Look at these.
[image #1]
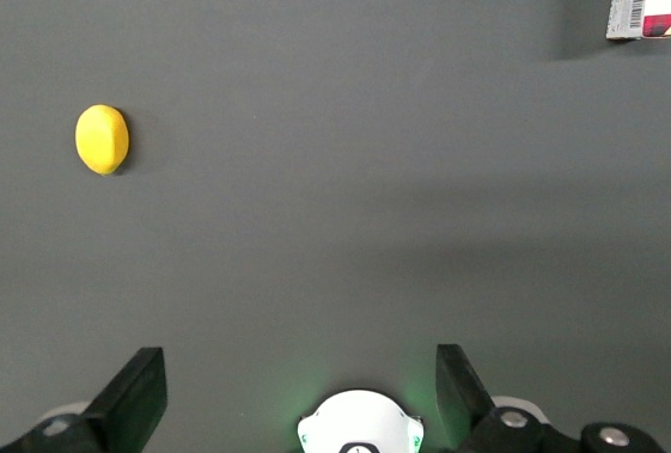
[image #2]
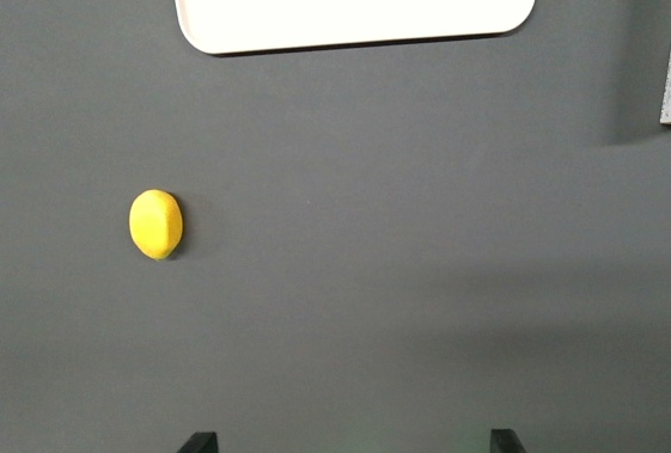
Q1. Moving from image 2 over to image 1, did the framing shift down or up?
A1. Down

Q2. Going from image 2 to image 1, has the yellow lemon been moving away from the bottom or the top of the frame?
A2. The bottom

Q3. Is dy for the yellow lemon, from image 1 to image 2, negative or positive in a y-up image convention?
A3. Negative

